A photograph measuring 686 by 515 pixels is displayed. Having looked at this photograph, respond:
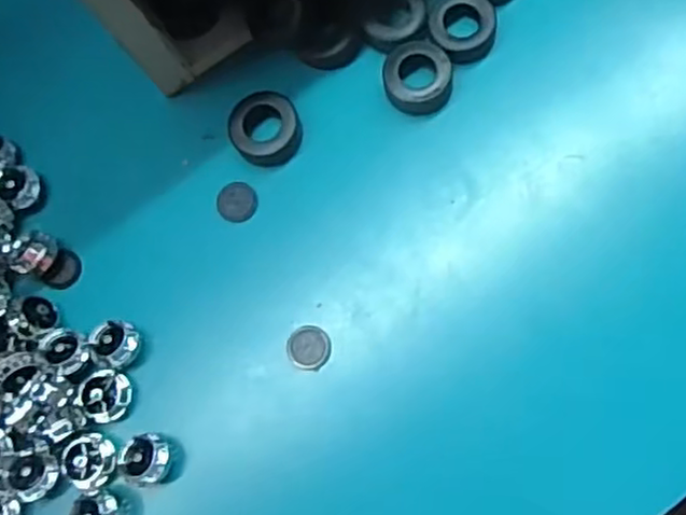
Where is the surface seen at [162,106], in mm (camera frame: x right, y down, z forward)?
(-102, -87, 423)

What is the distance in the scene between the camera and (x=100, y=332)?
0.383 meters

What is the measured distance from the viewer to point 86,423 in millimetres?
375

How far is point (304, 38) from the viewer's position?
0.396m

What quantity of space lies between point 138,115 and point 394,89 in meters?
0.150

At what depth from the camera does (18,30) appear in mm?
437

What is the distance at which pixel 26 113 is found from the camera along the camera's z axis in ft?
1.409

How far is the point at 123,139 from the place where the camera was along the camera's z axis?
422 mm

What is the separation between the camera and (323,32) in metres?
0.397

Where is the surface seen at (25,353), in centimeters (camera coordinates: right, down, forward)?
(-16.0, 4.9, 38.4)

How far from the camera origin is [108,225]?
1.356ft

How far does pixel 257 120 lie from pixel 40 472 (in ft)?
0.685

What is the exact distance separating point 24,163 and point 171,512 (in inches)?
10.18

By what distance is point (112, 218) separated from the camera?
0.414 m

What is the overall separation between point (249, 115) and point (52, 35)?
0.133 m

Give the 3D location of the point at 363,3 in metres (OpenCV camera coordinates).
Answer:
(0.012, -0.139, 0.396)

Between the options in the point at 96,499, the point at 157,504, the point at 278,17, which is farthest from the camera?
the point at 157,504

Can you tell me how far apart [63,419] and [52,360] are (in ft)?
0.103

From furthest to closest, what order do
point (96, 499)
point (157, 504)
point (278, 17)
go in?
point (157, 504), point (278, 17), point (96, 499)

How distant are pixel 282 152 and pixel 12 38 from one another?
179 millimetres

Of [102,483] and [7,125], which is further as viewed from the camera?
[7,125]

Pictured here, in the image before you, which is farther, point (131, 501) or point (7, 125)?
point (7, 125)
